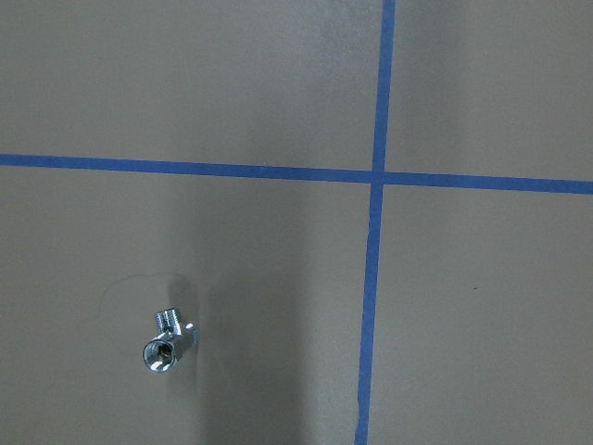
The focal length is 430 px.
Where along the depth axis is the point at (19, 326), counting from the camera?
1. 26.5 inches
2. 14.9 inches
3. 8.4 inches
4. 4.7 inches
2.
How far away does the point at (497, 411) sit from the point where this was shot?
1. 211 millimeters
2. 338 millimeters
2.
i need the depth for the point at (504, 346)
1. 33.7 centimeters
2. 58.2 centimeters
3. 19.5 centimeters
1.
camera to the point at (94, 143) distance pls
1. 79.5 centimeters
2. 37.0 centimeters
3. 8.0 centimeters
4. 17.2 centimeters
2.
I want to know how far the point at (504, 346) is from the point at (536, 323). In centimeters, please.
3.1 centimeters
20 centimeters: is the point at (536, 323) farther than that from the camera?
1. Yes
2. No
1.
